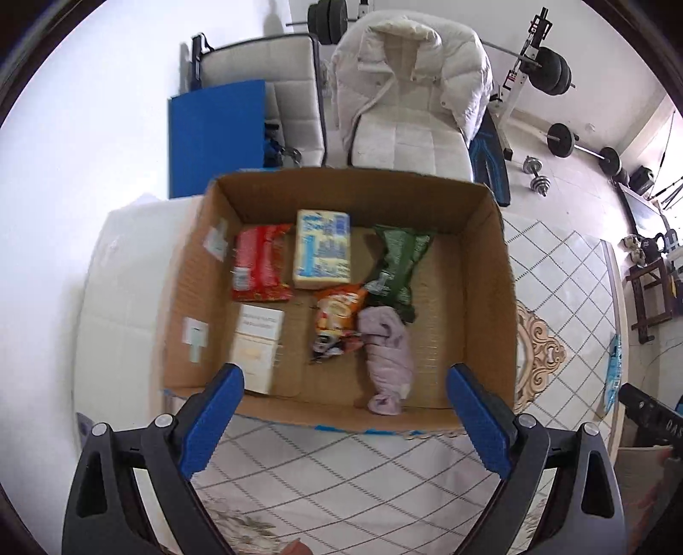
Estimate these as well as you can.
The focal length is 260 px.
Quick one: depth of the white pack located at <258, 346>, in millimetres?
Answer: 294 mm
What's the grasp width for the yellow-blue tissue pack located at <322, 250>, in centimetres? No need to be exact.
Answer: 6 cm
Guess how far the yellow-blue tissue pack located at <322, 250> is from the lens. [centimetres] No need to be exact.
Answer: 30 cm
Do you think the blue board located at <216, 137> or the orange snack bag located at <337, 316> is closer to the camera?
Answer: the orange snack bag
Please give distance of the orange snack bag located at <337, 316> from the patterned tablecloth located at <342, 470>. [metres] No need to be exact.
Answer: 0.20 m
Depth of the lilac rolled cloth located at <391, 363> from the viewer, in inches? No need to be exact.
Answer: 10 in
